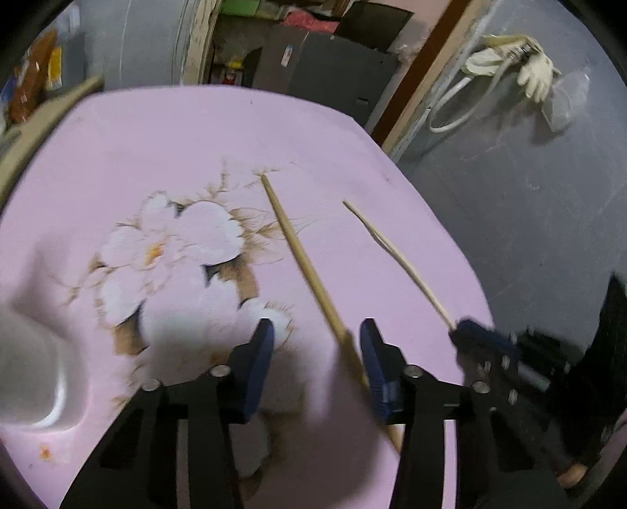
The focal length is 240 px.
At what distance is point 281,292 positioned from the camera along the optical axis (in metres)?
0.14

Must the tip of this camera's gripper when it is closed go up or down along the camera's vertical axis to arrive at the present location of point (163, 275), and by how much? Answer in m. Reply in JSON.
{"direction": "up", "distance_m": 0.028}

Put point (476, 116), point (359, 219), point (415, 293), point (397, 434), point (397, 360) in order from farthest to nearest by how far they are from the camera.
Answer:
point (476, 116), point (359, 219), point (415, 293), point (397, 434), point (397, 360)

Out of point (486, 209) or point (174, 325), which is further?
point (486, 209)

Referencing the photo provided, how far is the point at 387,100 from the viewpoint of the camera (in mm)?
908

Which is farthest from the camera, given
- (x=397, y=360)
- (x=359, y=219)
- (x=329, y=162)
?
(x=329, y=162)

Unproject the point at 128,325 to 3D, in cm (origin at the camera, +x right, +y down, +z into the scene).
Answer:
(-9.7, 3.2, 9.5)

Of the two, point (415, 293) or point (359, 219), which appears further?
point (359, 219)

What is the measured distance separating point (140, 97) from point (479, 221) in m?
0.90

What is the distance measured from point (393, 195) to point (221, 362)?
8.90 inches

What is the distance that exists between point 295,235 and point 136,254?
0.11 meters

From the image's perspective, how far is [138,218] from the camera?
12.7 cm

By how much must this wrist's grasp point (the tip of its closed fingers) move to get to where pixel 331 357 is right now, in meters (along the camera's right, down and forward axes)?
(0.010, 0.019, 0.001)

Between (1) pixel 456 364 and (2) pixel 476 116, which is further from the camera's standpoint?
(2) pixel 476 116

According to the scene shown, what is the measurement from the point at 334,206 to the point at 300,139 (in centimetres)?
10.5

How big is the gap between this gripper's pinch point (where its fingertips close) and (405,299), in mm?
79

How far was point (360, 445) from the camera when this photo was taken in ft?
0.34

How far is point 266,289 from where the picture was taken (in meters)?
0.14

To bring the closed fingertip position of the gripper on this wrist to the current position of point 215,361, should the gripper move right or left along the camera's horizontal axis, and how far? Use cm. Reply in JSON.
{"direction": "left", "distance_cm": 4.9}

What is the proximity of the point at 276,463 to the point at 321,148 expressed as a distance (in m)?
0.28

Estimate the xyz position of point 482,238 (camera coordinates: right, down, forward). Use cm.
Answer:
(55.0, -8.4, 64.6)

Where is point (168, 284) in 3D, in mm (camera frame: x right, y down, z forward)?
(-81, 11, 115)

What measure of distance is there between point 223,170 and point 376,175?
167mm

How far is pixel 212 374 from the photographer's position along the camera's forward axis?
73mm

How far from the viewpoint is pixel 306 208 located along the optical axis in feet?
0.61

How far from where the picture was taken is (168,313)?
0.11 meters

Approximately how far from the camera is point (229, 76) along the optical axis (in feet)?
3.52
